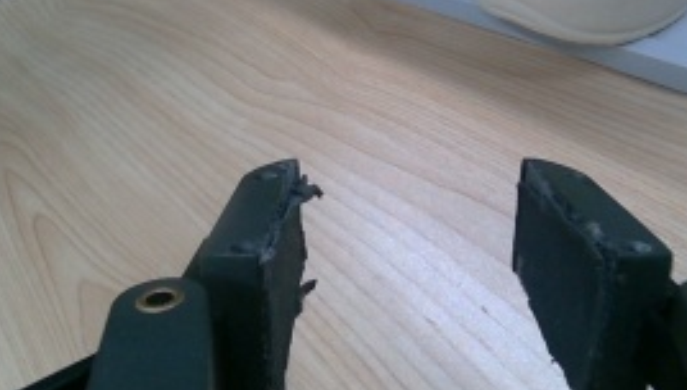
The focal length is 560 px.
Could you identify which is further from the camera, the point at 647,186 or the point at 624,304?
the point at 647,186

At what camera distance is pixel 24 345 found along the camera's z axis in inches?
9.20

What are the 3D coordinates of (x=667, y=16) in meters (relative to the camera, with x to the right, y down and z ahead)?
(0.119, -0.065, 0.196)

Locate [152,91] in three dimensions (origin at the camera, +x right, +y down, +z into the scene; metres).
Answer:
(-0.104, -0.057, 0.307)

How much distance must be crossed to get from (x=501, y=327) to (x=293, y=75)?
0.529ft

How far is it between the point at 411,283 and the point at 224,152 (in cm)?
11.5

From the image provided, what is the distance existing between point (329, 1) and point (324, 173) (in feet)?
0.391

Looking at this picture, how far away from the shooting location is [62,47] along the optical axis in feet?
1.212

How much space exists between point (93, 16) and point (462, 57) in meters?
0.268

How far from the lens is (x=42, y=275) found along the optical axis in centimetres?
25.3

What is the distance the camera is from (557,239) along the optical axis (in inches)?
3.29

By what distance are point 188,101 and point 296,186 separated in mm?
214

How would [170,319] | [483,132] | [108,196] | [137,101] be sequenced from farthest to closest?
1. [137,101]
2. [108,196]
3. [483,132]
4. [170,319]

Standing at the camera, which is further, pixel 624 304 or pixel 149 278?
pixel 149 278

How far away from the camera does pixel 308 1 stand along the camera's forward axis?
1.011 feet

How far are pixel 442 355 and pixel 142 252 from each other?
0.136 metres

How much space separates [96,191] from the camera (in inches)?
10.81

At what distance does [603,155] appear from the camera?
0.638 feet

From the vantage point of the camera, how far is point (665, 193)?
179 millimetres

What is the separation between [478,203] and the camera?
0.200m

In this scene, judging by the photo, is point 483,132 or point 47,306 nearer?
point 483,132

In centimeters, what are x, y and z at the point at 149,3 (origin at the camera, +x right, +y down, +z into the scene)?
(-12.7, -12.6, 36.5)

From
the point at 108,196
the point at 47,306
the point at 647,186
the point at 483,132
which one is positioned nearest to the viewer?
the point at 647,186
